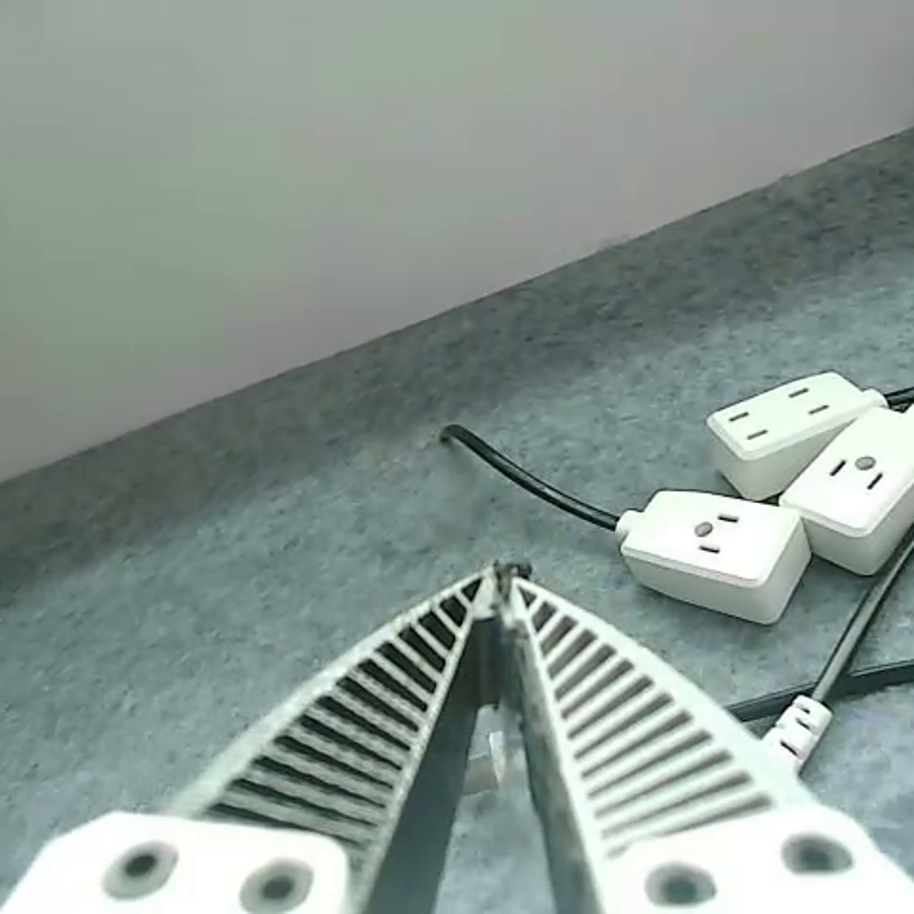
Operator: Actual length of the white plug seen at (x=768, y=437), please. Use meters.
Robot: 0.055 metres
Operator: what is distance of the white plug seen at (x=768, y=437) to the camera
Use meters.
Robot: 0.266 metres
